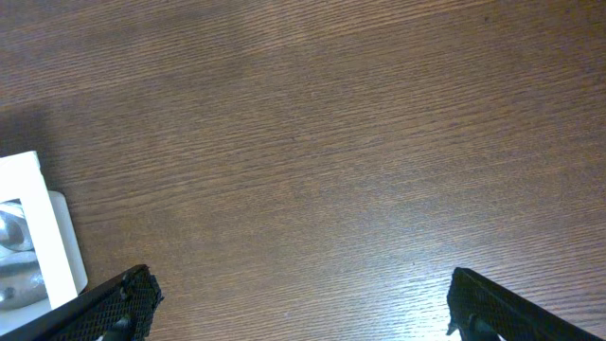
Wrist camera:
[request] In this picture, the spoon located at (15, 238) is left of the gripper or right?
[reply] Left
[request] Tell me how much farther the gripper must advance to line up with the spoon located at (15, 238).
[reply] 12.5 centimeters
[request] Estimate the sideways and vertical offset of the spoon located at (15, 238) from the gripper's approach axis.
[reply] 22.8 centimeters left / 8.0 centimeters down
